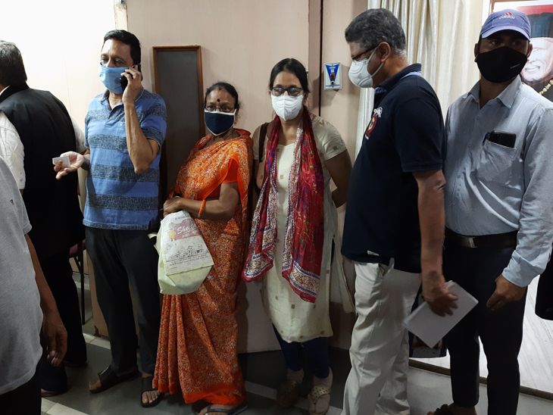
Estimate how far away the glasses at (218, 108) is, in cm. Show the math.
Opposite edges: (204, 107), (236, 109)
True size ≈ 13.4 cm
Apparent size = √((236 − 204)² + (109 − 107)²) = 32 px
Focal length ≈ 380 px
Depth = focal length × true size / apparent size = 380 × 13.4 / 32 = 159.1 cm
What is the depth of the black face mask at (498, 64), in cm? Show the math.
Opposite edges: (475, 60), (527, 60)
True size ≈ 17.0 cm
Apparent size = 527 − 475 = 52 px
Depth = focal length × true size / apparent size = 380 × 17.0 / 52 = 124.2 cm
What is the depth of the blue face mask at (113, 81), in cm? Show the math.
Opposite edges: (115, 67), (115, 94)
True size ≈ 11.6 cm
Apparent size = 94 − 67 = 27 px
Depth = focal length × true size / apparent size = 380 × 11.6 / 27 = 163.3 cm
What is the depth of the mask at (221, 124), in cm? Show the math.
Opposite edges: (204, 119), (234, 119)
True size ≈ 12.5 cm
Apparent size = 234 − 204 = 30 px
Depth = focal length × true size / apparent size = 380 × 12.5 / 30 = 158.3 cm
